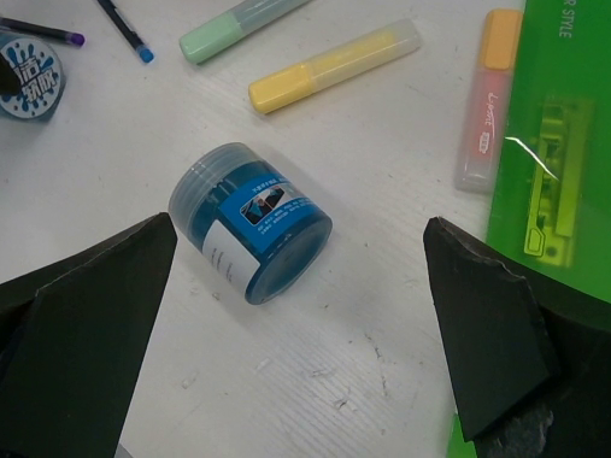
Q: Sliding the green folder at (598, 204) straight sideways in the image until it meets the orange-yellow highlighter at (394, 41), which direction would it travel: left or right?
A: left
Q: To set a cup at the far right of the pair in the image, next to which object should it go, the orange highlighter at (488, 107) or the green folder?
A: the green folder
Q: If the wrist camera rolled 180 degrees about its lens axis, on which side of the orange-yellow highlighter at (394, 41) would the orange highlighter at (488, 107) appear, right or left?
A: left
